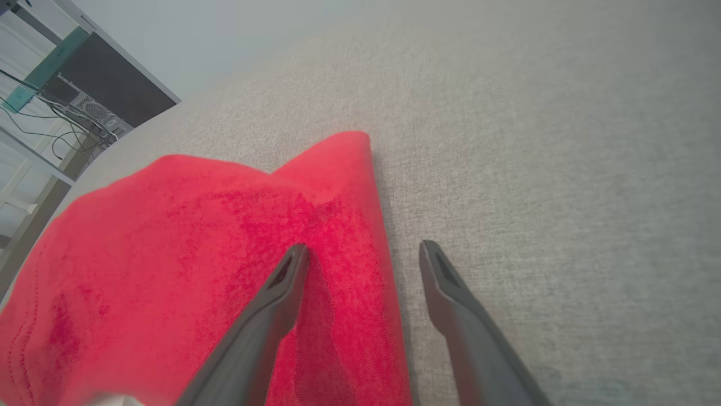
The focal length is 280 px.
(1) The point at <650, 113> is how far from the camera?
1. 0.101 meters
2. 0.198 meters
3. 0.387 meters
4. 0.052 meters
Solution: 1.
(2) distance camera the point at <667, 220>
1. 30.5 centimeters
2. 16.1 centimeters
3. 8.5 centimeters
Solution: 3.
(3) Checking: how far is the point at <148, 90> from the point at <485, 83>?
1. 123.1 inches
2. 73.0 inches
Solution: 2.
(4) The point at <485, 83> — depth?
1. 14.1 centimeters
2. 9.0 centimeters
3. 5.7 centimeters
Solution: 1.
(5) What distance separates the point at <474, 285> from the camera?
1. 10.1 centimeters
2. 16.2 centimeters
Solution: 1.
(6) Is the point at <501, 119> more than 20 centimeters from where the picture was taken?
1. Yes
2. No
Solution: 2.
